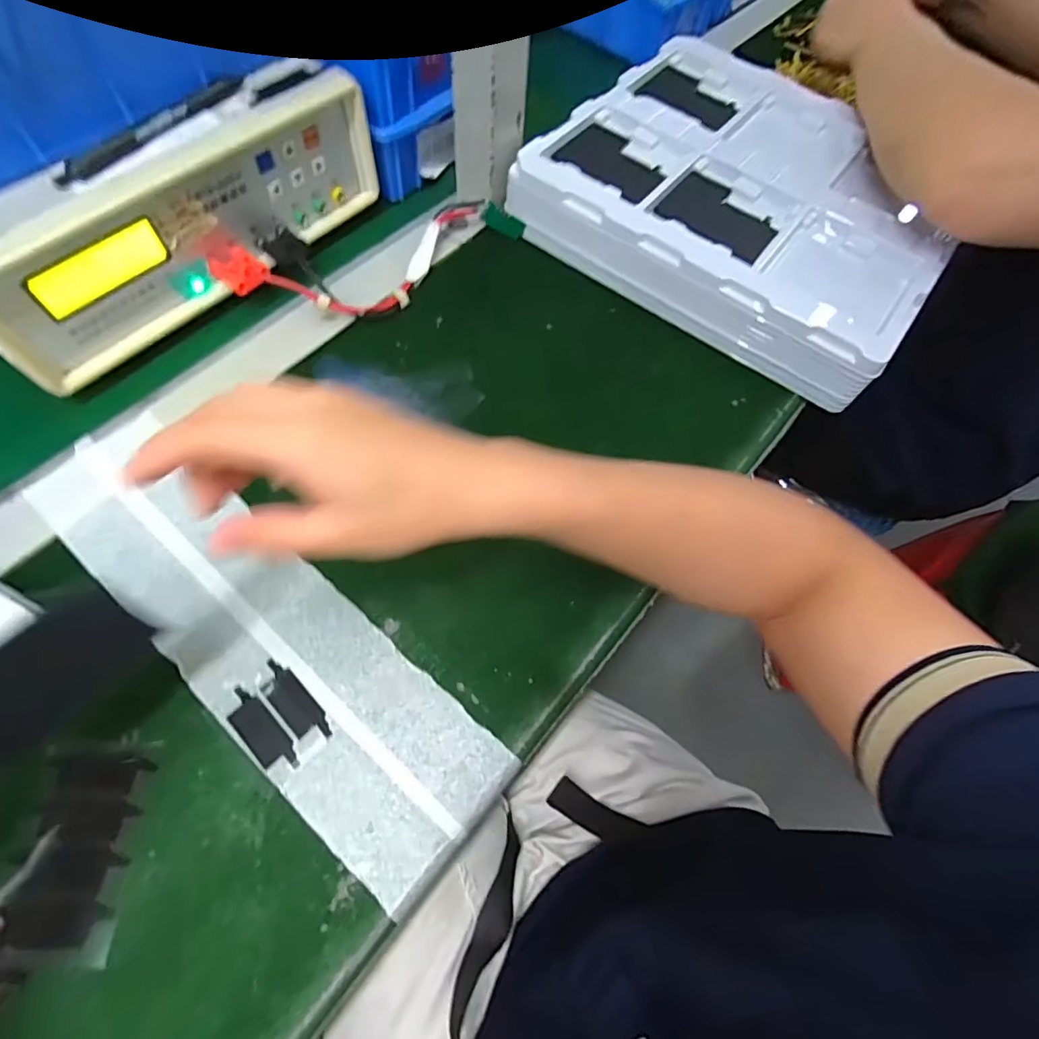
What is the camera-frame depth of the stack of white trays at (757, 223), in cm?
46.0
